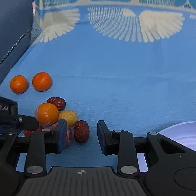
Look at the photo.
Operator: Estimate the distance between the camera and the point at 13,56. Use a full sentence.
Robot: The distance between the lens and the point at 13,56 is 36.4 centimeters.
Operator: How far is the point at 147,21 from me, looking through this camera? Use a full sentence.
Robot: The distance from the camera to the point at 147,21 comes out to 36.9 centimeters.
Operator: Which one is closer to the lens, the point at 49,31 or the point at 158,130, in this image? Use a full sentence.
Robot: Of the point at 49,31 and the point at 158,130, the shallower in depth is the point at 158,130.
Operator: Is the point at 97,50 farther from the camera than the point at 179,99? Write 1 for yes and 0 for no.
Robot: 1
Operator: the depth at the point at 165,90? Use a full sentence.
Robot: From the lens, the point at 165,90 is about 25.4 centimeters away.
Operator: Can you measure the point at 13,56 to the point at 158,130? Use a full sentence.
Robot: The real-world distance between the point at 13,56 and the point at 158,130 is approximately 37.5 centimeters.
